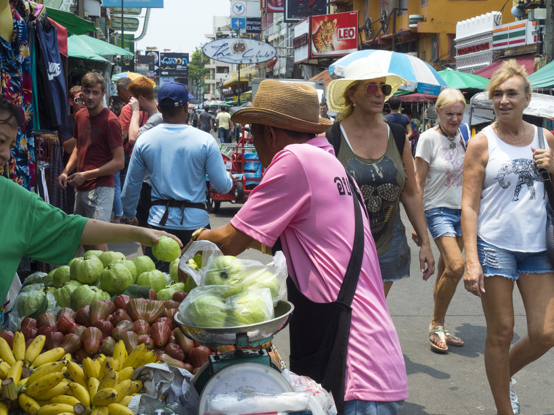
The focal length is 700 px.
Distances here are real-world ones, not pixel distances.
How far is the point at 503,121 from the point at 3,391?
3.34 meters

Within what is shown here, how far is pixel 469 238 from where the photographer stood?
4.28m

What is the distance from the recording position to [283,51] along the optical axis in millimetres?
65579

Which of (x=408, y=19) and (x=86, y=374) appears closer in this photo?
(x=86, y=374)

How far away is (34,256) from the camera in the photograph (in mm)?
3240

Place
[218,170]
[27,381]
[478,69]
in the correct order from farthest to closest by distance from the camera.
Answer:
[478,69] > [218,170] > [27,381]

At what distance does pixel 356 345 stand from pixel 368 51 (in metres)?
8.03

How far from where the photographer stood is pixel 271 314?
2.30 metres

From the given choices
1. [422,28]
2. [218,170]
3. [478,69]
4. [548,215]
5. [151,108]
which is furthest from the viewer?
[422,28]

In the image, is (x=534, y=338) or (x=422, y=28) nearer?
(x=534, y=338)

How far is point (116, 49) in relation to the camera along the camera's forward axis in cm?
1461

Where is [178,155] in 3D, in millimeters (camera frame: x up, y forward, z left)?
(420, 5580, 786)

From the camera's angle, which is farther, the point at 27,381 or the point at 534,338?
the point at 534,338

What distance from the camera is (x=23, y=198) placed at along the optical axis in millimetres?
3199

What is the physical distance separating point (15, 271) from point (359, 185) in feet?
7.29

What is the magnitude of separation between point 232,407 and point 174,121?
3.89 metres

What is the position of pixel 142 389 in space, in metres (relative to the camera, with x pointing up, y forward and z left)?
(-0.65, 2.46, 0.48)

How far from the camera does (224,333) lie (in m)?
2.23

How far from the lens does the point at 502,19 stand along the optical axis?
28.6m

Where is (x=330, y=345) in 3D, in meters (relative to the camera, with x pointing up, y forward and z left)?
(-0.49, 2.49, -0.19)

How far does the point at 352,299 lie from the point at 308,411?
1.54 ft

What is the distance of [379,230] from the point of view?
4746 millimetres

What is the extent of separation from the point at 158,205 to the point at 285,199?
3.32 m
